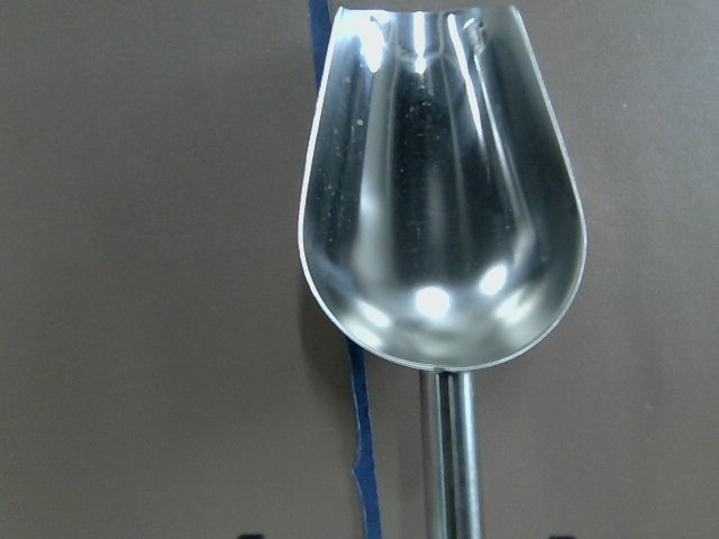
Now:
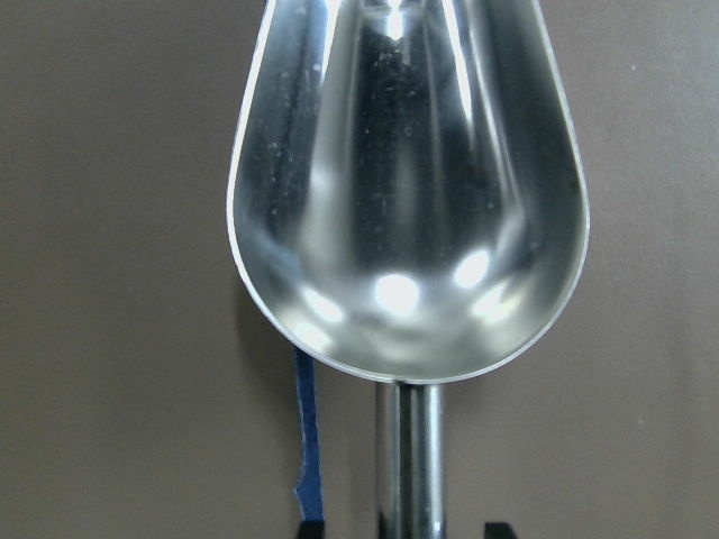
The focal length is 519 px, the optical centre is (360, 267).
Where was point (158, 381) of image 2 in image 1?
[238, 381]
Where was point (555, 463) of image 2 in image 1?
[575, 444]
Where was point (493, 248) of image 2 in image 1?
[510, 262]
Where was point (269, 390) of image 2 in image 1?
[328, 386]
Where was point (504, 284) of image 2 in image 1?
[521, 291]
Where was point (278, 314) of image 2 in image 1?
[340, 320]
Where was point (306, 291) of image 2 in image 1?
[359, 303]
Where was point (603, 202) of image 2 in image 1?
[605, 219]
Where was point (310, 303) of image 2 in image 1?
[363, 312]
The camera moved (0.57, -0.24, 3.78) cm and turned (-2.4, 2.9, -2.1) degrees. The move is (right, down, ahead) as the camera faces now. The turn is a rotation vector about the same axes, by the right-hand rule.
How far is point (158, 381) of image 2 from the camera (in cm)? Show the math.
Same point in image 1: (238, 381)
Lens distortion: small
Corrected for the turn = (238, 381) rotated by (2.4, -2.9, 2.1) degrees = (207, 355)
Parallax in x = 207 - 158 = 49 px
Pixels from centre = 207 - 360 = -153 px
Depth = (focal length * move right - pixels from centre * move ahead) / parallax = (519 * 0.57 - (-153) * 3.78) / 49 = (295.83 - (-578.34)) / 49 = 874.17 / 49 = 17.8 cm
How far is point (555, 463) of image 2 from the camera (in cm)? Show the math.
Same point in image 1: (575, 444)
Lens distortion: small
Corrected for the turn = (575, 444) rotated by (2.4, -2.9, 2.1) degrees = (536, 424)
Parallax in y = 424 - 463 = -39 px
Pixels from centre = 424 - 267 = 157 px
Depth = (focal length * move down - pixels from centre * move ahead) / parallax = (519 * (-0.24) - 157 * 3.78) / (-39) = (-124.56 - 593.46) / (-39) = -718.02 / (-39) = 18.4 cm
